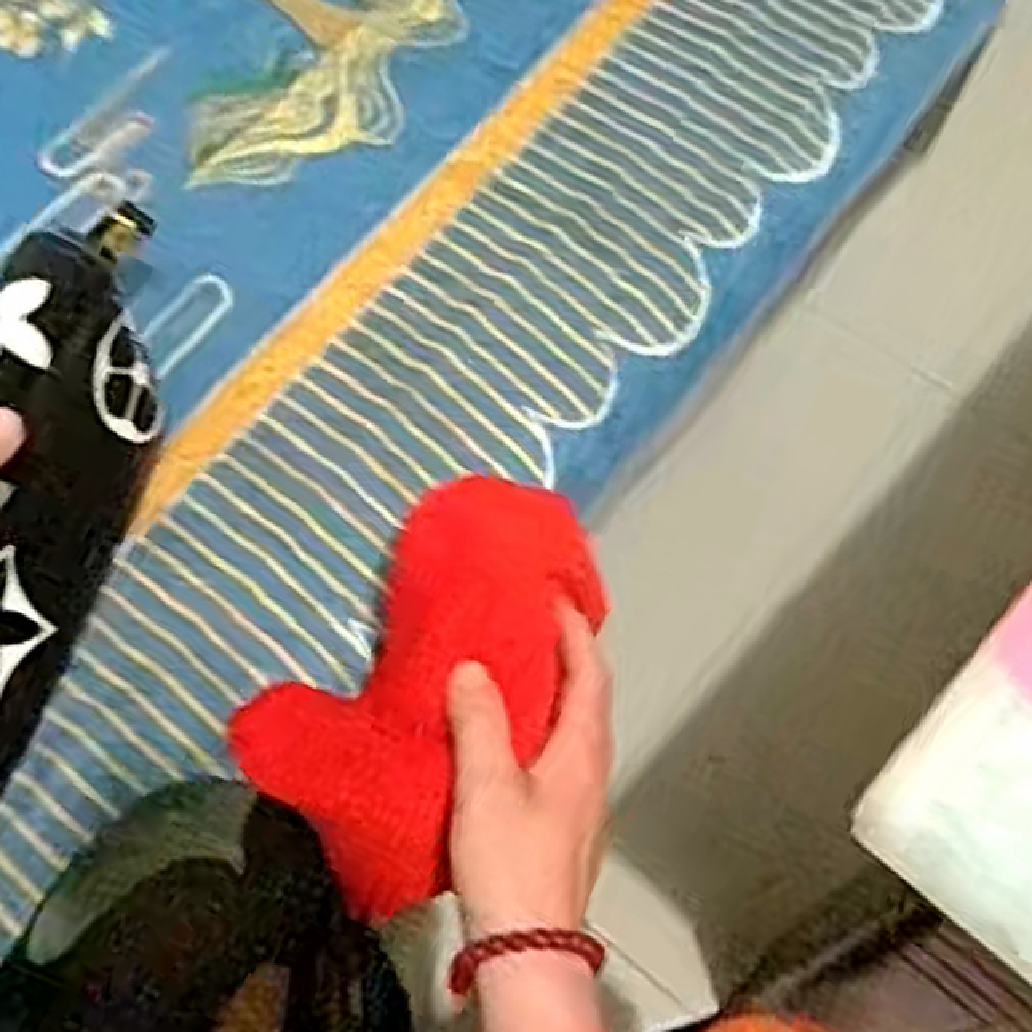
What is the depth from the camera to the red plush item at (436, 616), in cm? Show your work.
Edges: (579, 522), (315, 832)
Physical size across the view ≈ 17.8 cm
Size in the image = √((579 - 315)² + (832 - 522)²) = 407 px
Focal length ≈ 1270 px
Depth = focal length × physical size / size in the image = 1270 × 17.8 / 407 = 55.5 cm
